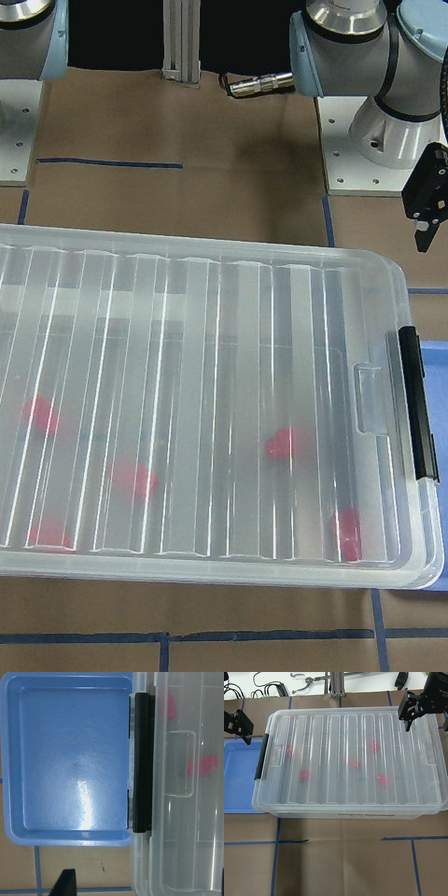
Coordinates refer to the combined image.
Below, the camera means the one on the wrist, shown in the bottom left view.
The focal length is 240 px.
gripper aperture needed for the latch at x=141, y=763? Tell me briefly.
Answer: Approximately 3.1 cm.
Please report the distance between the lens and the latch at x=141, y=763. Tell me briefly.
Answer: It's roughly 30.7 cm from the lens.
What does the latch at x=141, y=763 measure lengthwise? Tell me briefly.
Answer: About 17.8 cm.
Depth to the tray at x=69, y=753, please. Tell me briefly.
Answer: Roughly 47.8 cm from the viewpoint.
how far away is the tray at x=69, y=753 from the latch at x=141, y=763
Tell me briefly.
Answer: Best guess: 22.2 cm.
